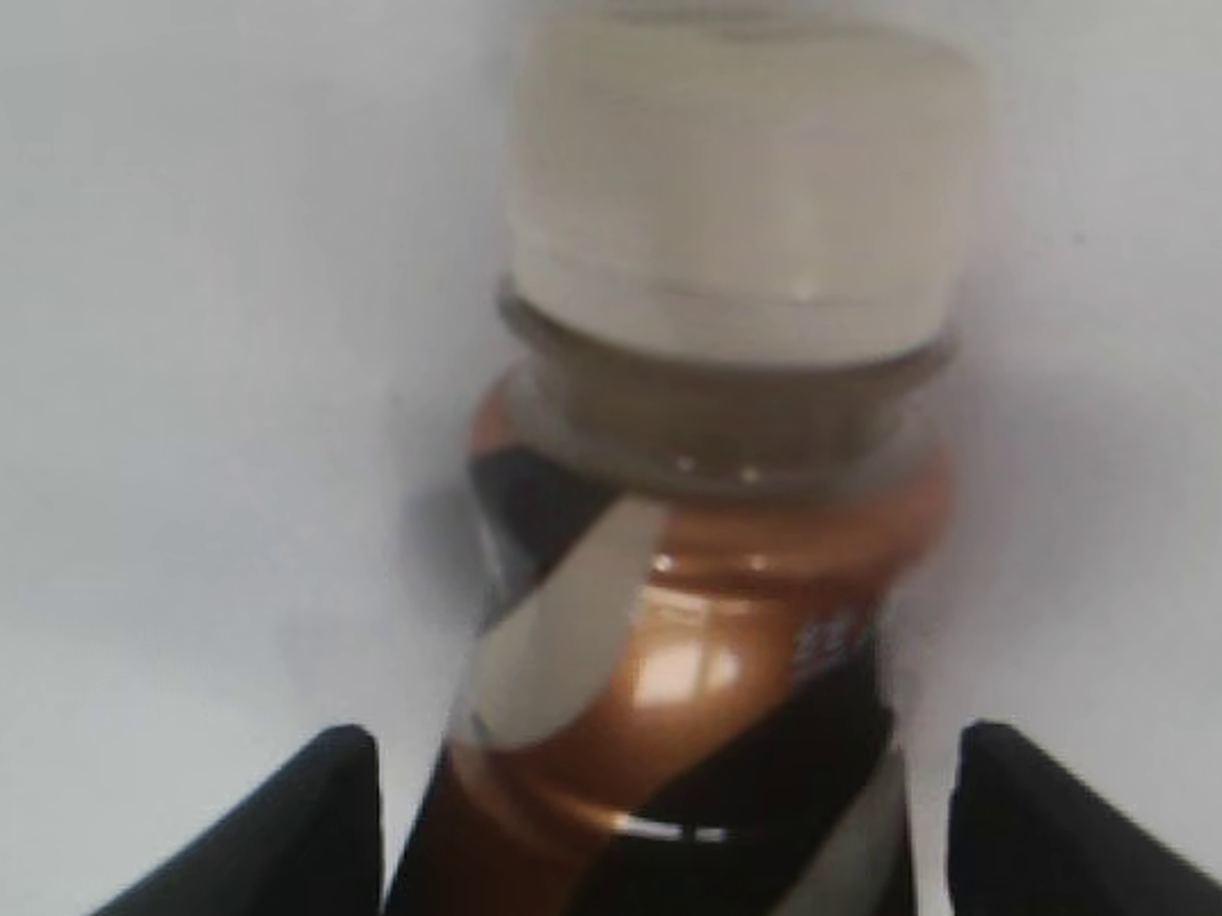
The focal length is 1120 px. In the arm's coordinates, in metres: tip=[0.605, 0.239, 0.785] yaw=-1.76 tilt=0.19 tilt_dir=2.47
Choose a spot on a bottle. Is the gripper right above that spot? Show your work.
Bottle: at (654, 901)
Where the gripper would land: (681, 693)
Offset right in the image: about 0.000 m
Offset up in the image: about 0.020 m (measured parallel to the ground, though from here the point appears below the landing spot)
Image right, in the arm's axes = (cos(yaw), sin(yaw)) = (cos(-1.76), sin(-1.76)) = (-0.188, -0.982)
Image up, in the arm's axes = (-sin(yaw), cos(yaw)) = (0.982, -0.188)
Move = offset right * image right + offset up * image up = 0.000 * (-0.188, -0.982) + 0.020 * (0.982, -0.188) = (0.020, -0.004) m
Target = tip + move = (0.605, 0.239) + (0.020, -0.004) = (0.625, 0.235) m
Distance to move = sqrt(0.020^2 + (-0.004)^2) = 0.02040 m
Lined up (within 0.02 m)? 0.02040 >= 0.02, so no
